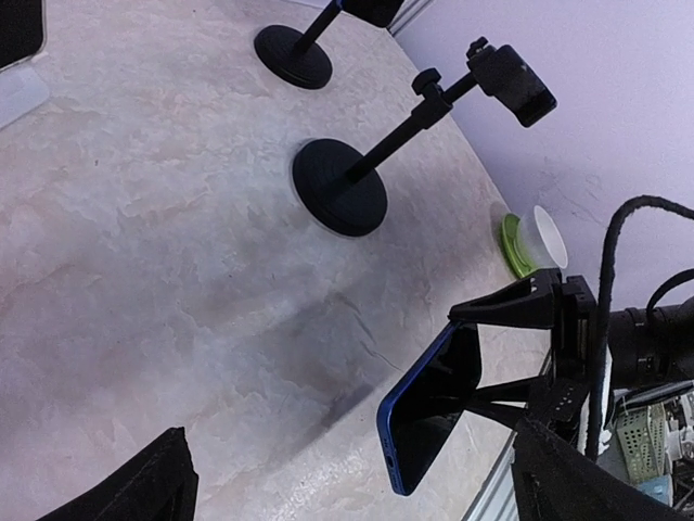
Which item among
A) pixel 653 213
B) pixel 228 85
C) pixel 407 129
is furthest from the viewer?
pixel 653 213

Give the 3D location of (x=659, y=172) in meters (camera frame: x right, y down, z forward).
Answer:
(0.587, -0.167, 0.540)

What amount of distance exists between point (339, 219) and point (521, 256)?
0.372 m

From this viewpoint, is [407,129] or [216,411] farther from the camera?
[407,129]

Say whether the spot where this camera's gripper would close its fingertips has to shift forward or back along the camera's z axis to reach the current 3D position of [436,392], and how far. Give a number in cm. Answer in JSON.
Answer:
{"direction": "forward", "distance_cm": 13.7}

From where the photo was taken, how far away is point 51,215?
0.664 ft

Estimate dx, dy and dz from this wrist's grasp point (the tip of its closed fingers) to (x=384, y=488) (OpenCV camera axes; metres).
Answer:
(0.029, 0.137, 0.183)

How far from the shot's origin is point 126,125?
10.41 inches

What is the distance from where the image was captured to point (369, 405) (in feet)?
1.002

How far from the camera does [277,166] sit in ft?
1.158

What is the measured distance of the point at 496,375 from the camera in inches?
17.33

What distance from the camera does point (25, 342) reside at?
0.165m

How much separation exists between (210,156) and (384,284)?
20.4 cm

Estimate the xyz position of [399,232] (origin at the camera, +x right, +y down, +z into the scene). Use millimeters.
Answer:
(58, -32, 429)

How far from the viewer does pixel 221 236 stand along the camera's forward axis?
0.935 ft

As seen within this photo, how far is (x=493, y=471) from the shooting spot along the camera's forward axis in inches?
14.42

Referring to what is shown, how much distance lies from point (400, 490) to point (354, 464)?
8.3 cm

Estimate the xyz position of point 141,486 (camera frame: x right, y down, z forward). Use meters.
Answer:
(-0.046, 0.051, 0.067)

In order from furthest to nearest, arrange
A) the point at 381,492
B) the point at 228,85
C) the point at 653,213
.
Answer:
the point at 653,213
the point at 228,85
the point at 381,492

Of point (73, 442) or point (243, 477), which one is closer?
point (73, 442)

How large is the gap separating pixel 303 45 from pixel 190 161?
0.243m

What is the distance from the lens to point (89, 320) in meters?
0.198

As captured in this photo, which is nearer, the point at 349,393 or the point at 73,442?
the point at 73,442

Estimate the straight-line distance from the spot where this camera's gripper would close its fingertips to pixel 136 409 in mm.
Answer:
169

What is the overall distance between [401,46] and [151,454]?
36.14 inches

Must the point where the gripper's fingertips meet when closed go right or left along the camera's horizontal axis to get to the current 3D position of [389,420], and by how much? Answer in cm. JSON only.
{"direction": "right", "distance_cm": 2.1}

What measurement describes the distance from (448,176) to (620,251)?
41.6 cm
